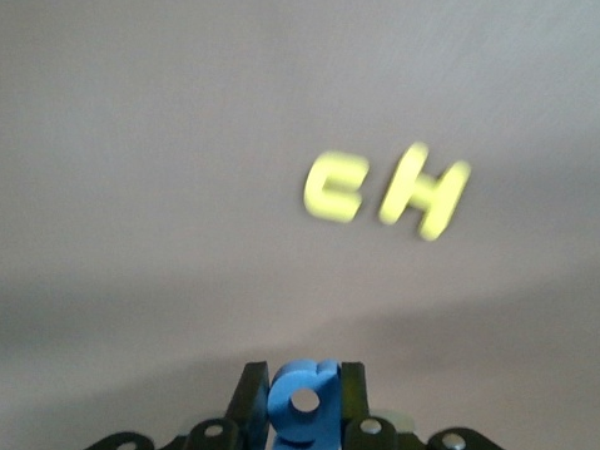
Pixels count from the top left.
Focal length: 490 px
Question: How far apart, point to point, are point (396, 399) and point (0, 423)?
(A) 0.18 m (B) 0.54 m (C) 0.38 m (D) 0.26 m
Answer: (A)

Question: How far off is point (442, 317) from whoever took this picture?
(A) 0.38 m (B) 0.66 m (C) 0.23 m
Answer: (C)

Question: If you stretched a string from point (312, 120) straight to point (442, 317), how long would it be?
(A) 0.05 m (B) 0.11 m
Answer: (B)

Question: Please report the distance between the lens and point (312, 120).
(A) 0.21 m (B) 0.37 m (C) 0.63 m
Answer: (A)

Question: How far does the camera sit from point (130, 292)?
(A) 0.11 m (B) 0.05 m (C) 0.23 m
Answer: (C)

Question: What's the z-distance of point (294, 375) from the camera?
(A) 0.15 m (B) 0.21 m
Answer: (A)

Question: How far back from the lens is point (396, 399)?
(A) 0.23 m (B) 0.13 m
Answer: (A)

